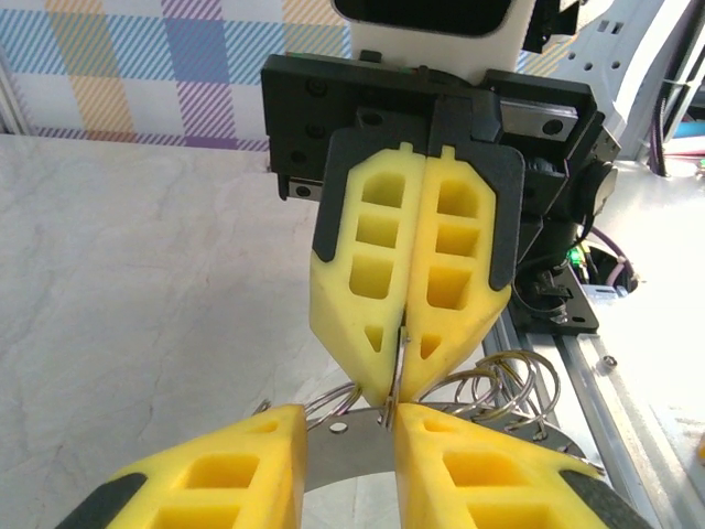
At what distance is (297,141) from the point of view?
143 mm

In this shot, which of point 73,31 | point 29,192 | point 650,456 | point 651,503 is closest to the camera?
point 651,503

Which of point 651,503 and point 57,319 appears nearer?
point 651,503

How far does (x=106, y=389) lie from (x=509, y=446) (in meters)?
0.31

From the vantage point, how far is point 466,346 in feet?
0.34

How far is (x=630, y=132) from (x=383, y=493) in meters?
0.63

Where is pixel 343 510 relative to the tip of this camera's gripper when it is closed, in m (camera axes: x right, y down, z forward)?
(-0.003, 0.103, 0.151)

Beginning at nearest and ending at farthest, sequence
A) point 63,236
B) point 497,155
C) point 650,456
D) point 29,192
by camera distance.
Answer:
point 497,155, point 650,456, point 63,236, point 29,192

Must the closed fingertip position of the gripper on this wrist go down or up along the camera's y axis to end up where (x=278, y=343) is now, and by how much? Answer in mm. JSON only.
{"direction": "down", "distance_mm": 26}

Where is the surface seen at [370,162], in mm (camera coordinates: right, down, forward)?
(6, -27, 113)

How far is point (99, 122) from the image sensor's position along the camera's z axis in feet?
2.38

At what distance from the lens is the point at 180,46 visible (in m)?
0.64

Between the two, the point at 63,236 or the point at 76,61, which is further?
the point at 76,61

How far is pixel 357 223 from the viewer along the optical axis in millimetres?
108

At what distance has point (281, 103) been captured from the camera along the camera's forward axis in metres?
0.13

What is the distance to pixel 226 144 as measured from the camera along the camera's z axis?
2.390 feet

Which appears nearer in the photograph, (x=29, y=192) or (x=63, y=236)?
(x=63, y=236)

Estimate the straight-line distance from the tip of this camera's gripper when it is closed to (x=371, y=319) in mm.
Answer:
25

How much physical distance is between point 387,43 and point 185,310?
11.85 inches

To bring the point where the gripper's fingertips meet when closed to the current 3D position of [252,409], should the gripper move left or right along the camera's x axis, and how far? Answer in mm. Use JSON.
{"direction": "left", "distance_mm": 65}

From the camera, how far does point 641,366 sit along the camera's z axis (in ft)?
1.10

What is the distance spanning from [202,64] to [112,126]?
0.20 meters

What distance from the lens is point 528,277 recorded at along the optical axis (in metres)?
0.39

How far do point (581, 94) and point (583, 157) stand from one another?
0.22 meters

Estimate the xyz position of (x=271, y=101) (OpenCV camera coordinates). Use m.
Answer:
(-0.023, -0.050, 0.131)

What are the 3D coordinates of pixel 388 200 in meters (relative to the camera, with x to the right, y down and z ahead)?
(0.012, -0.018, 0.119)

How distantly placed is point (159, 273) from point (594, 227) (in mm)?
454
